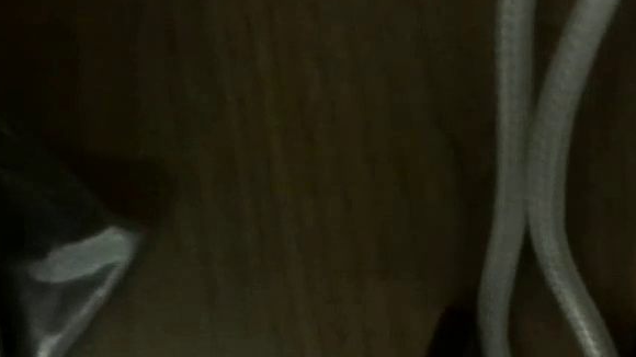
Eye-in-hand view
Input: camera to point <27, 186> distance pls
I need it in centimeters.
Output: It's 16.5 centimeters away.
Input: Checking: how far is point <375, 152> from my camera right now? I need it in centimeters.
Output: It's about 16.2 centimeters away.
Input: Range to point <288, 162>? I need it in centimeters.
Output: I'd estimate 16.5 centimeters.
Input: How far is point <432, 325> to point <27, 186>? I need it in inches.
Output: My estimate is 3.4 inches.
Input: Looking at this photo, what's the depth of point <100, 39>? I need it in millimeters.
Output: 165 millimeters.
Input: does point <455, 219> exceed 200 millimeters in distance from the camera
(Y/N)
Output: N
